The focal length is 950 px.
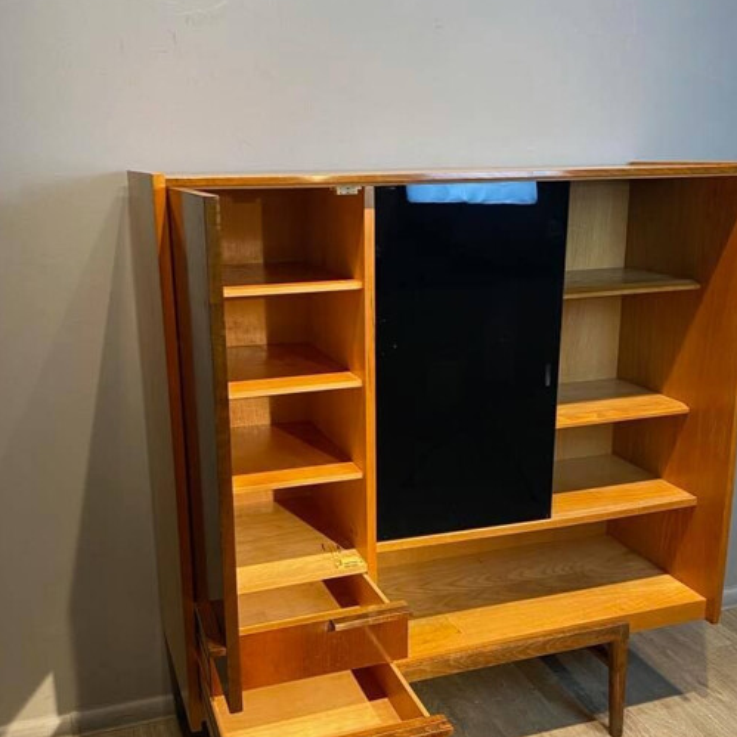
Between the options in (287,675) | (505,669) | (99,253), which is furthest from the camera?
(505,669)

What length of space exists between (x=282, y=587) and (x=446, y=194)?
852mm

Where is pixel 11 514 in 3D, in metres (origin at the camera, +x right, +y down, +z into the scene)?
(-0.82, 0.33, 2.15)

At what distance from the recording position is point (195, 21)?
2.07m

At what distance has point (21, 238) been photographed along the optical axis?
2044 millimetres

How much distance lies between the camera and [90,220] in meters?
2.08

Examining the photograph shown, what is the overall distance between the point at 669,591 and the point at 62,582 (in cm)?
149

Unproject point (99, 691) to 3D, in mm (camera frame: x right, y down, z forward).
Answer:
(-663, 798, 2305)

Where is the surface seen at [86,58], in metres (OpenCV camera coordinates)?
(-0.59, -0.64, 2.02)

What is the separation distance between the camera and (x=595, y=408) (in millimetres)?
2305

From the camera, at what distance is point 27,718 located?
7.39ft

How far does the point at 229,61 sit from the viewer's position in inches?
83.0

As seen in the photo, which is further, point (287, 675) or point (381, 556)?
point (381, 556)

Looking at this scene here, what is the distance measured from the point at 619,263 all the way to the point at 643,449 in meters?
0.50

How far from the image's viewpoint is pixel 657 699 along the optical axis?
2.45 m

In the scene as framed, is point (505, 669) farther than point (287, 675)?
Yes

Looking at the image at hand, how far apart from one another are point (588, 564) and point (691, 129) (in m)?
1.18

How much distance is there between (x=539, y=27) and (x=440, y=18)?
0.26 metres

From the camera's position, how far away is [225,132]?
2.13 metres

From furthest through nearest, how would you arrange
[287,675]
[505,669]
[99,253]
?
[505,669], [99,253], [287,675]

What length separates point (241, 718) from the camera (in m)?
1.75

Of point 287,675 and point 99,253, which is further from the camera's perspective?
point 99,253

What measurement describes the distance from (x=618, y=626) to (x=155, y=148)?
152cm
